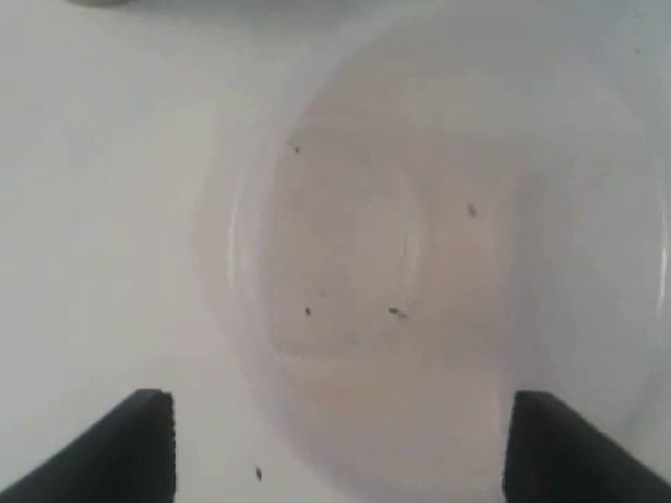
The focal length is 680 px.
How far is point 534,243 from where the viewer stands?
29.4 cm

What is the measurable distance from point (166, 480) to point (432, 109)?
0.687 feet

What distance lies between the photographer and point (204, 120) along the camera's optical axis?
0.258m

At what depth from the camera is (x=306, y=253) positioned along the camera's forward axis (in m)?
0.270

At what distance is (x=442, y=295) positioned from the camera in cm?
28.2

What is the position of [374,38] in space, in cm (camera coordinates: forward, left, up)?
(27.8, -1.6, 8.7)

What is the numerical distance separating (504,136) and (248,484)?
7.01 inches

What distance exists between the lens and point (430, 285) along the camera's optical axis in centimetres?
28.1

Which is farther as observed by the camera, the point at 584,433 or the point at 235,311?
the point at 235,311

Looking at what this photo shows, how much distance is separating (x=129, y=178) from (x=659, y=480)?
0.208m

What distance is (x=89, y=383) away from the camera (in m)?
0.246

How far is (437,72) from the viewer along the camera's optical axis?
0.286 meters

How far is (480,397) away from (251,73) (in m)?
0.162

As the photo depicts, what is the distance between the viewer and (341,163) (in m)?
0.274

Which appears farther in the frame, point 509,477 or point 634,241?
point 634,241

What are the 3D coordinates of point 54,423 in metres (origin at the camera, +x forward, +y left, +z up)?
(0.243, 0.099, -0.061)

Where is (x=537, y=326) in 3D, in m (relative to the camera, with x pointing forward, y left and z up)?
(0.294, -0.087, -0.032)

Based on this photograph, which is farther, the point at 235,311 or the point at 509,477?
the point at 235,311

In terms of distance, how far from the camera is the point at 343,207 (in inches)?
10.80

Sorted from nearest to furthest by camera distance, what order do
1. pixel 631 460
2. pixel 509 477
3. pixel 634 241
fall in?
pixel 631 460 → pixel 509 477 → pixel 634 241

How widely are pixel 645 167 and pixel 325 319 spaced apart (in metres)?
0.166

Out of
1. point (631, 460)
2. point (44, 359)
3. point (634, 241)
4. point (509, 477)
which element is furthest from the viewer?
point (634, 241)

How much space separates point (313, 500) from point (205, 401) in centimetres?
5.8
